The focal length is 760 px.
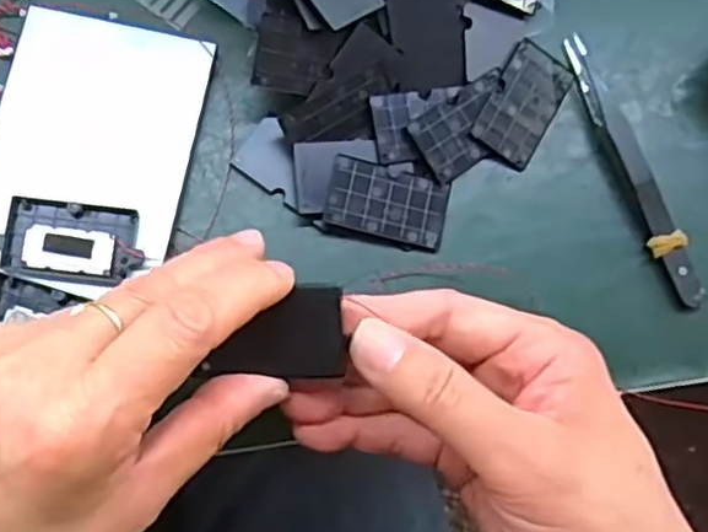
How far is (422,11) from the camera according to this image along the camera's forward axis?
1.029ft

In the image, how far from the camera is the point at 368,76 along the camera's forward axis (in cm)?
30.7

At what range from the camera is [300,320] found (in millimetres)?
241

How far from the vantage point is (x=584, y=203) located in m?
0.33

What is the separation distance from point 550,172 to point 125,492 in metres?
0.21

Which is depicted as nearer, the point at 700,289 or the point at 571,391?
the point at 571,391

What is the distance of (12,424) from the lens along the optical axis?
0.18 metres

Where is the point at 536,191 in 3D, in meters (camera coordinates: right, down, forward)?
(0.074, -0.031, 0.323)

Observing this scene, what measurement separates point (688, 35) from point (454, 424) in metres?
0.22

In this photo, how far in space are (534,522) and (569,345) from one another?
0.06 metres

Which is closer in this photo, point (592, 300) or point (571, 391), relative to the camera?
point (571, 391)

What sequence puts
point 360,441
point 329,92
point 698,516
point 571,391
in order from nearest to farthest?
point 571,391 → point 360,441 → point 329,92 → point 698,516

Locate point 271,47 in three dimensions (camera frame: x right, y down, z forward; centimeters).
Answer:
(-3.2, -8.5, 29.0)

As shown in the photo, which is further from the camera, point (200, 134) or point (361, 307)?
point (200, 134)

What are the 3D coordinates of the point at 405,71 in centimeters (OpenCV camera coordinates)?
(2.0, -8.0, 31.3)

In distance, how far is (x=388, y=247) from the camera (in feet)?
1.02

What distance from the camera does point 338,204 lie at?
0.993 ft

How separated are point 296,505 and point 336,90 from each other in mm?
247

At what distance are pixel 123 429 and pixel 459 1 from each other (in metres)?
0.22

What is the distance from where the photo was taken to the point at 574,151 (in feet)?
1.07

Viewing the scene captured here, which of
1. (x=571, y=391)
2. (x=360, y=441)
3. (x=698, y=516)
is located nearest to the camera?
(x=571, y=391)

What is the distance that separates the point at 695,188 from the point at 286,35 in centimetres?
17.7

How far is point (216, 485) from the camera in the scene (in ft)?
1.45
